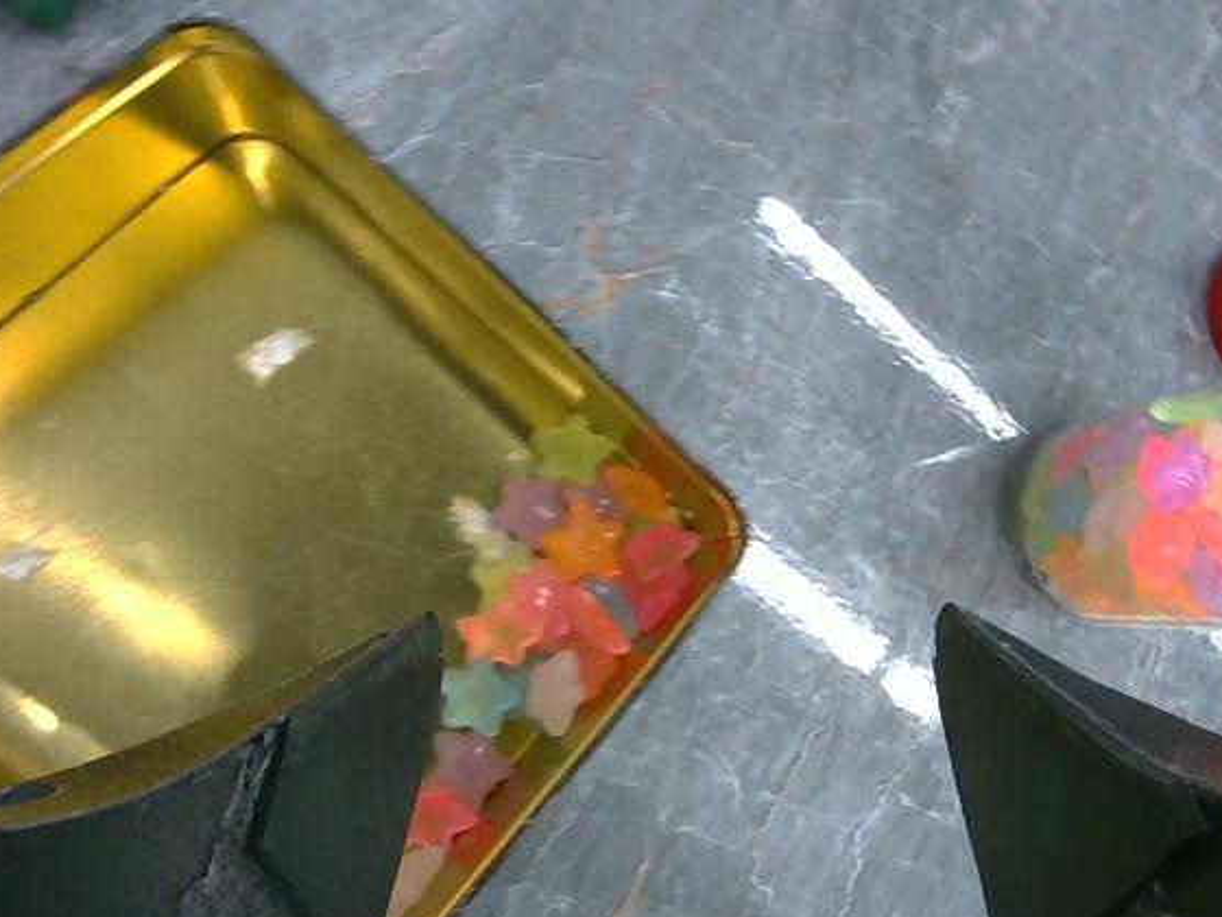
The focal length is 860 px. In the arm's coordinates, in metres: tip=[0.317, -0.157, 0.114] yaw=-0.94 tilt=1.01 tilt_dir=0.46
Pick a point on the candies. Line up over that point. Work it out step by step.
Candies: pixel (548, 612)
Where the gripper would land: (609, 630)
Gap right in the picture ~ -0.015 m
Gap up in the picture ~ 0.005 m
Picture right, in the arm's axes = (cos(yaw), sin(yaw)) = (cos(-0.94), sin(-0.94)) = (0.590, -0.808)
Picture up, in the arm's axes = (-sin(yaw), cos(yaw)) = (0.808, 0.590)
Move = gap right * picture right + gap up * picture up = -0.015 * (0.590, -0.808) + 0.005 * (0.808, 0.590) = (-0.005, 0.015) m
Goal = tip + move = (0.317, -0.157) + (-0.005, 0.015) = (0.312, -0.142) m
Length of the move = sqrt((-0.005)**2 + 0.015**2) = 0.016 m
Lined up before the move (within 0.02 m)? 0.016 < 0.02, so yes
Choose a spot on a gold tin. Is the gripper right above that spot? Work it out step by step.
Gold tin: pixel (182, 415)
Where the gripper would land: (609, 630)
Gap right in the picture ~ -0.109 m
Gap up in the picture ~ 0.055 m
Picture right, in the arm's axes = (cos(yaw), sin(yaw)) = (cos(-0.94), sin(-0.94)) = (0.590, -0.808)
Picture up, in the arm's axes = (-sin(yaw), cos(yaw)) = (0.808, 0.590)
Move = gap right * picture right + gap up * picture up = -0.109 * (0.590, -0.808) + 0.055 * (0.808, 0.590) = (-0.020, 0.121) m
Goal = tip + move = (0.317, -0.157) + (-0.020, 0.121) = (0.297, -0.036) m
Length of the move = sqrt((-0.020)**2 + 0.121**2) = 0.123 m
Lined up (within 0.02 m)? 0.123 >= 0.02, so no
